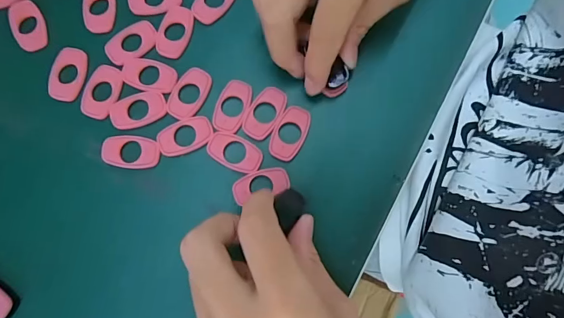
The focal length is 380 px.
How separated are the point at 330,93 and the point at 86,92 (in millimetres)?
144

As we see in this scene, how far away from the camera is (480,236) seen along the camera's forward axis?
309 millimetres

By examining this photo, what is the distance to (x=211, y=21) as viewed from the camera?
0.234 meters

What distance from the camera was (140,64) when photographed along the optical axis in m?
0.226

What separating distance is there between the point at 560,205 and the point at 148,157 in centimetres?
28.8

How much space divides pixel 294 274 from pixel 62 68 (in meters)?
0.186

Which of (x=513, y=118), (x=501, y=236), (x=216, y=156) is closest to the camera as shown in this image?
(x=216, y=156)

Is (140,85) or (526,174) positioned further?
(526,174)

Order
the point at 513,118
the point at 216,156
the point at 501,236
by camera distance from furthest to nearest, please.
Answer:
1. the point at 513,118
2. the point at 501,236
3. the point at 216,156

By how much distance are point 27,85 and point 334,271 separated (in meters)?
0.212

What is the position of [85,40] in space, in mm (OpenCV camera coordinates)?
(-120, -72, 230)

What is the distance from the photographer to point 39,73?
228 millimetres

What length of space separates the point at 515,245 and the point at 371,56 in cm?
18.8

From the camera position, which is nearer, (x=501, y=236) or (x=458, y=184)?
(x=501, y=236)

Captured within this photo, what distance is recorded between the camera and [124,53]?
227 mm

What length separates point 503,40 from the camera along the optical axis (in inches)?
14.39

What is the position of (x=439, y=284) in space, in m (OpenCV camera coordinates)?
(0.129, 0.103, 0.309)

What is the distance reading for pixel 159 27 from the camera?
23.1 centimetres

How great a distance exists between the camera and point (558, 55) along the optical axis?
1.076 feet

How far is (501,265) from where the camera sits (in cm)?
28.9

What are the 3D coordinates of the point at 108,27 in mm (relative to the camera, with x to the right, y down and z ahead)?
(-106, -80, 232)

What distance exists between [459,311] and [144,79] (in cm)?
28.3

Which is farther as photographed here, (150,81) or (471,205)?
(471,205)
